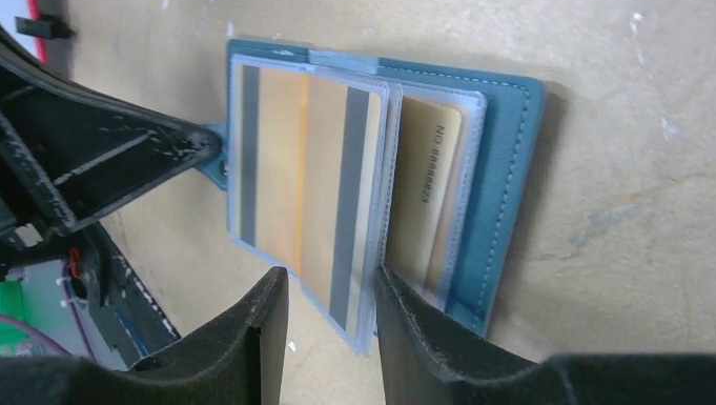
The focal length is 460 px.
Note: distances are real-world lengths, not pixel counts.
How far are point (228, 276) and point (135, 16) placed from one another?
0.181 meters

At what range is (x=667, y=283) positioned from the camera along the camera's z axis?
11.7cm

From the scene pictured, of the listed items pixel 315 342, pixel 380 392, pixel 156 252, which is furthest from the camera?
pixel 156 252

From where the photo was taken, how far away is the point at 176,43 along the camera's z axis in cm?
26.5

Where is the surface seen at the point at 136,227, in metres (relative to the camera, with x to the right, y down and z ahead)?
(-0.182, 0.021, 0.363)

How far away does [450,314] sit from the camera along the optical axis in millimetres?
150

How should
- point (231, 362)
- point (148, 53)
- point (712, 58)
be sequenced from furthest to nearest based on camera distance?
point (148, 53) > point (712, 58) > point (231, 362)

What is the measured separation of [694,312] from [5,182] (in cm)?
24.4

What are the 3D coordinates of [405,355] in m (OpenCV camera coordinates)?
(0.009, 0.028, 0.084)

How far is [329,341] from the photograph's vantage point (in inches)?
8.41

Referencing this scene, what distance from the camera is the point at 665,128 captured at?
4.44 inches

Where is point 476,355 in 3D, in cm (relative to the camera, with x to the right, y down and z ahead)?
(2.0, 2.6, 7.7)

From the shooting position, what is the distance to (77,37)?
0.379 metres

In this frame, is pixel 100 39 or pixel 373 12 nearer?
pixel 373 12

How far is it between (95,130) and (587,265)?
0.679ft

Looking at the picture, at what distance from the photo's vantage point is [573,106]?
0.126 meters

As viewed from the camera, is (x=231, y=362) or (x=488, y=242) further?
(x=488, y=242)

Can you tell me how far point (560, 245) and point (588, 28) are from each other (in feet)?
0.190

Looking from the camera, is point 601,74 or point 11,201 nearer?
point 601,74

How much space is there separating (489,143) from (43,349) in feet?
2.654

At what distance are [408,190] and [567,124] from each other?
0.165ft

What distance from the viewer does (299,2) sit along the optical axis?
191 mm

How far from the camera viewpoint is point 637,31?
114mm
